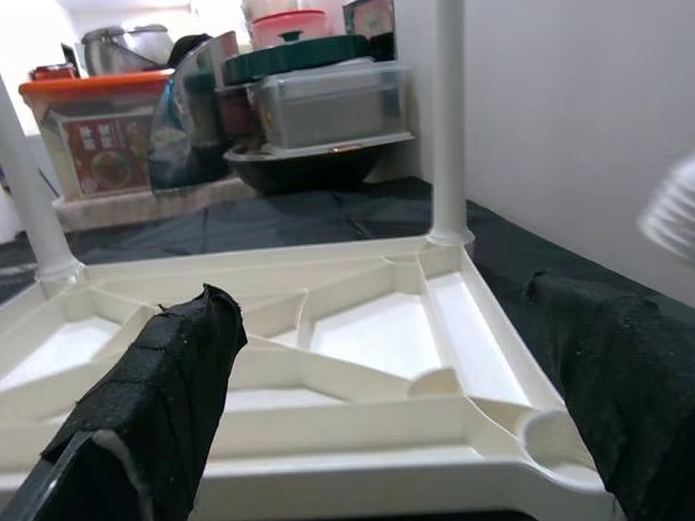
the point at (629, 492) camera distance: 72mm
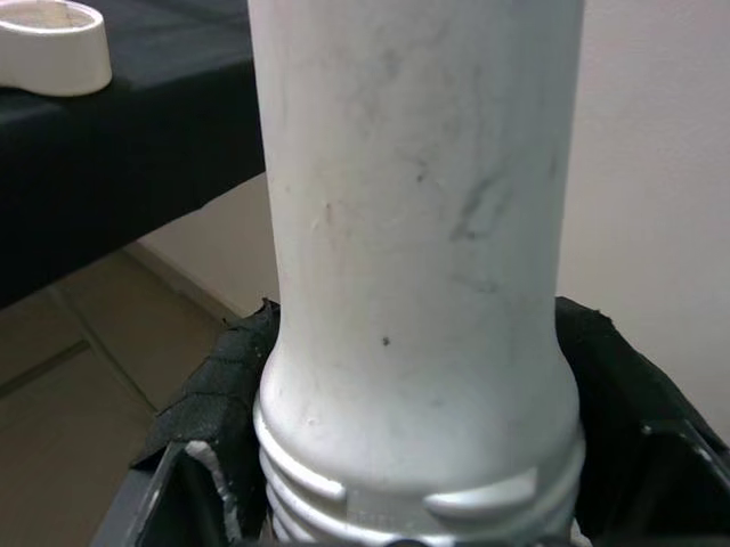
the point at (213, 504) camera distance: 63mm
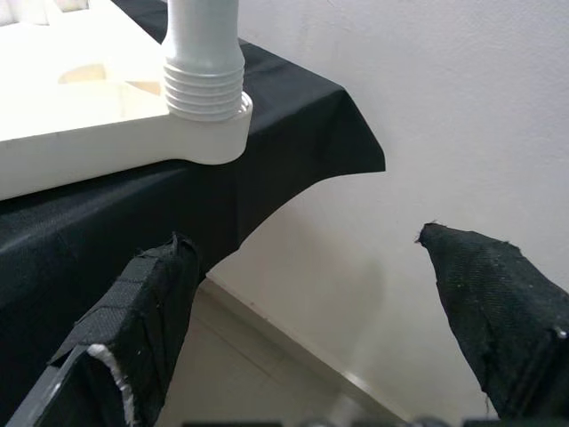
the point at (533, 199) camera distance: 439mm
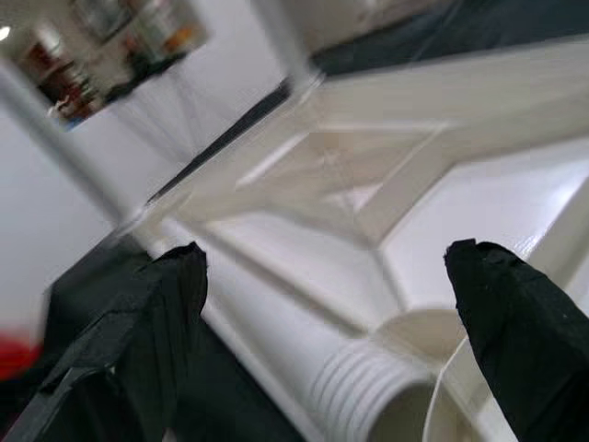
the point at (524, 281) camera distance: 76mm
